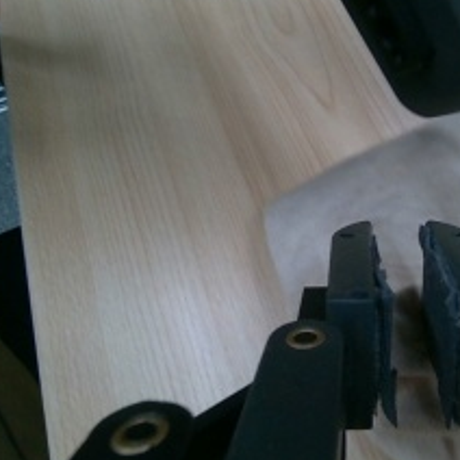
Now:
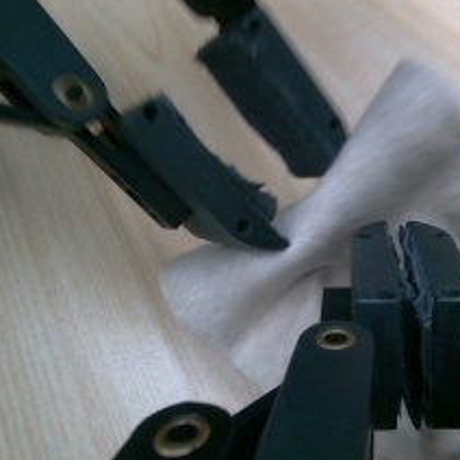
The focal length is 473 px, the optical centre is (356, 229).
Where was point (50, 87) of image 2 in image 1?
moved
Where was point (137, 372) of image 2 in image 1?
hidden
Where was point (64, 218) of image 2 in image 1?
[238, 266]
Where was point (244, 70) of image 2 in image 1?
moved
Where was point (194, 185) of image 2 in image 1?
moved
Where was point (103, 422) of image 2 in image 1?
out of view
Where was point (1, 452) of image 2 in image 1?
out of view
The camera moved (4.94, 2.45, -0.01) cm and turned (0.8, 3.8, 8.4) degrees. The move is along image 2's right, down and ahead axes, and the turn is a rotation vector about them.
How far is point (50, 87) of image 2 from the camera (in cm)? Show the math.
Same point in image 1: it moved, so can't triangulate
Depth by eye ≈ 7.4 cm
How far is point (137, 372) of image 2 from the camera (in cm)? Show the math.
Same point in image 1: hidden, so can't triangulate
Depth by eye ≈ 12.8 cm
